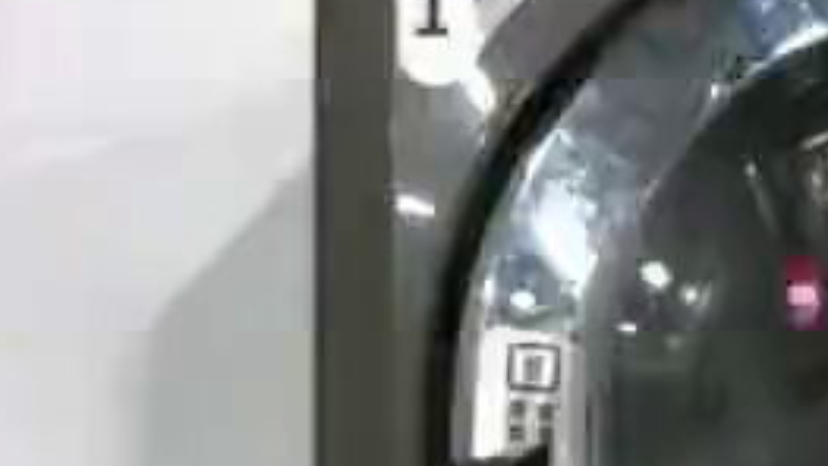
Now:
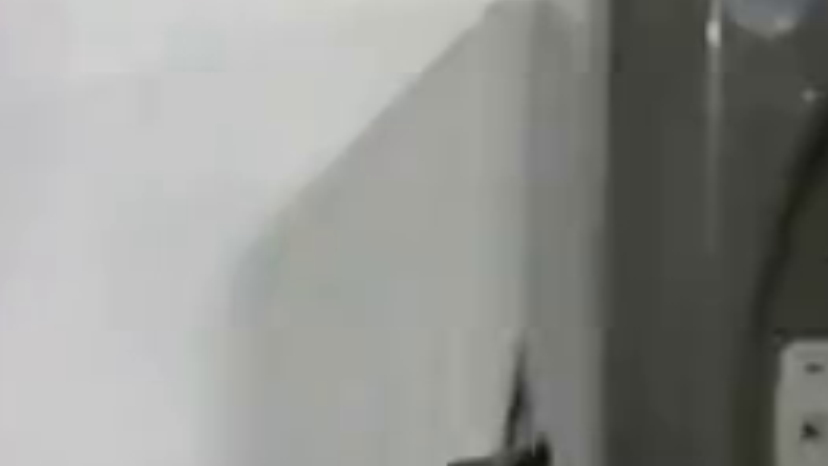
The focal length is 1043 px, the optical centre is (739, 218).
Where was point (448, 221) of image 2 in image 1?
hidden
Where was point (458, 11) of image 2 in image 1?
hidden
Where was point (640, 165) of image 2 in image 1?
[338, 204]
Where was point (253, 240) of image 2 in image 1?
[152, 323]
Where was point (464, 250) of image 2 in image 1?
hidden
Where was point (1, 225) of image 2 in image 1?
out of view
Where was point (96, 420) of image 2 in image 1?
out of view
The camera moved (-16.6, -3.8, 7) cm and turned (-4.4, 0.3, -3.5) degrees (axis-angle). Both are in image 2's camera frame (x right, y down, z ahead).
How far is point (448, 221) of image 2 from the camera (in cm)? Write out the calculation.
Match in image 1: hidden, so can't triangulate
Estimated depth: about 124.0 cm
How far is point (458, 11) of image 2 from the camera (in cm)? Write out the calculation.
Match in image 1: hidden, so can't triangulate
Estimated depth: about 125.9 cm
